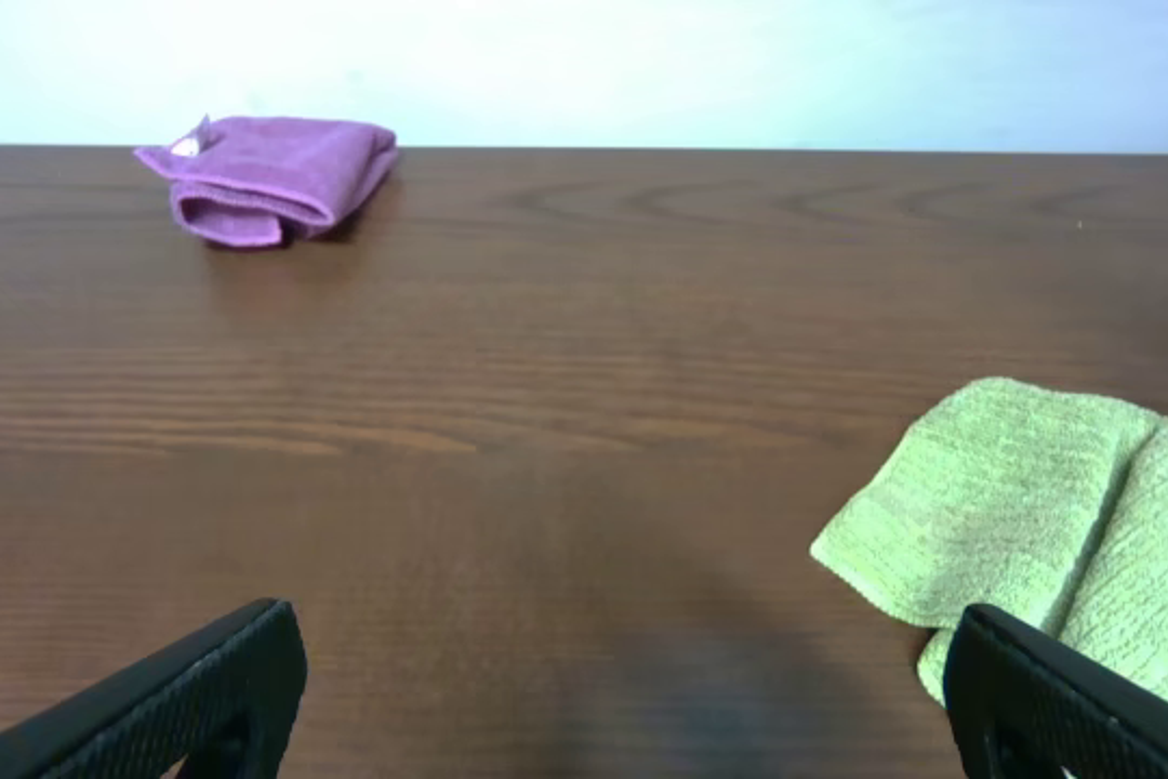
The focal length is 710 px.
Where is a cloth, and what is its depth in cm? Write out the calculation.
Pixel: (260, 174)
Opposite edges: (171, 181), (379, 181)
Apparent span = 379 − 171 = 208 px
Physical span ≈ 13.3 cm
Distance from the camera = focal length × physical span / apparent span = 710 × 13.3 / 208 = 45.4 cm
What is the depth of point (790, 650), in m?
0.252
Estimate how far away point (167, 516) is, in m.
0.290
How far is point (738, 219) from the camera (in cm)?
50.3
